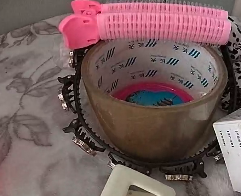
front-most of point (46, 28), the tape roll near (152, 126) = tape roll near (152, 126)
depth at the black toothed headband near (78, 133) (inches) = 5.1
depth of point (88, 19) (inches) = 5.0
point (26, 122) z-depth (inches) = 6.7
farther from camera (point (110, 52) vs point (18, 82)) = point (18, 82)
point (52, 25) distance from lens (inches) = 11.8
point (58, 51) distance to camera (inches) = 9.8
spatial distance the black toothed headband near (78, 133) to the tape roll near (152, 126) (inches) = 1.9
